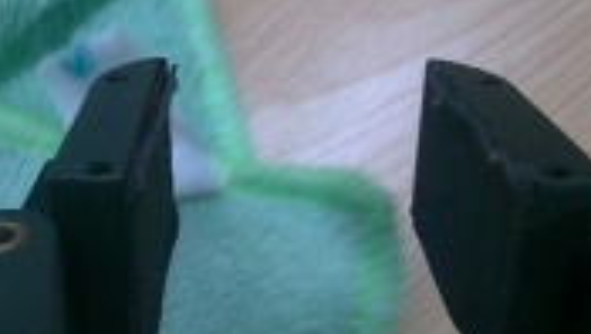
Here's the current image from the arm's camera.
- Say the depth of pixel (133, 99).
A. 5 cm
B. 7 cm
C. 9 cm
- C
- How much further away from here is pixel (352, 251) than pixel (21, 315)?
A. 8 cm
B. 4 cm
C. 2 cm
- A
- How much deeper does pixel (562, 72) sit in the image than pixel (113, 274)?
A. 27 cm
B. 15 cm
C. 8 cm
D. 47 cm
- C
